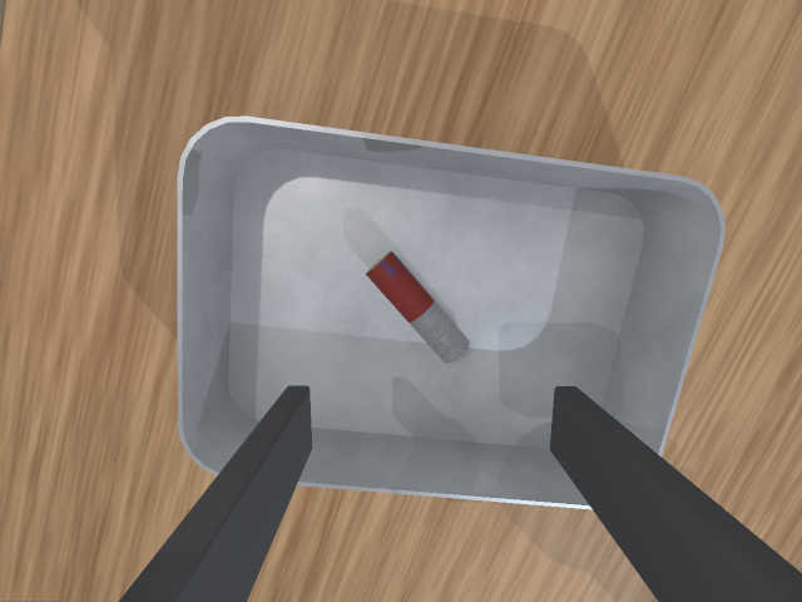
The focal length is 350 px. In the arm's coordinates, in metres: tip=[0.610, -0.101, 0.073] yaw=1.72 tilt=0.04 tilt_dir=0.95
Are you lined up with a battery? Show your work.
Battery: pixel (417, 307)
Spot straight below the gripper: (413, 336)
Error right in the image: about 0.001 m
Error up in the image: about 0.021 m
Image right, in the arm's axes = (cos(yaw), sin(yaw)) = (cos(1.72), sin(1.72)) = (-0.149, 0.989)
Image up, in the arm's axes = (-sin(yaw), cos(yaw)) = (-0.989, -0.149)
Move = error right * image right + error up * image up = 0.001 * (-0.149, 0.989) + 0.021 * (-0.989, -0.149) = (-0.021, -0.002) m
Target = tip + move = (0.610, -0.101) + (-0.021, -0.002) = (0.589, -0.103) m
Length of the move = sqrt((-0.021)^2 + (-0.002)^2) = 0.021 m
Lined up (within 0.02 m)? 0.021 >= 0.02, so no
